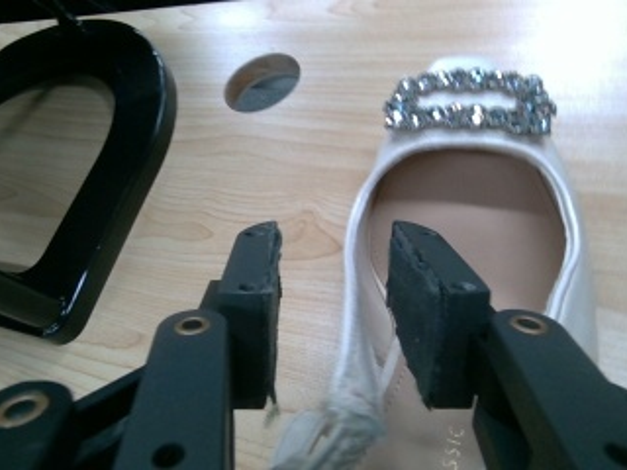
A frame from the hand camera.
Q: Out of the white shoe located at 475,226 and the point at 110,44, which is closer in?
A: white shoe located at 475,226
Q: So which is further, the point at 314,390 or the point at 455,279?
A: point at 314,390
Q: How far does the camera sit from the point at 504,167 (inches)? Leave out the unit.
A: 6.5
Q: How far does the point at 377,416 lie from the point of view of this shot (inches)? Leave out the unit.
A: 5.4
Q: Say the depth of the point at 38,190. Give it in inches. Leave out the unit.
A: 10.6
